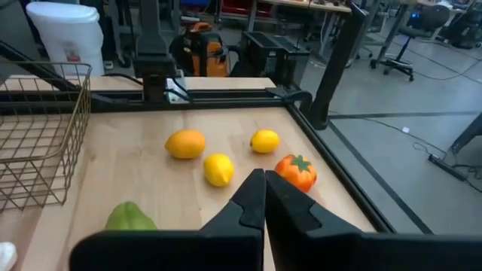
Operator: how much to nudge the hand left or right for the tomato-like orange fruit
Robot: 84 millimetres to the right
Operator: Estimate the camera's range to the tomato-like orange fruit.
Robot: 439 millimetres
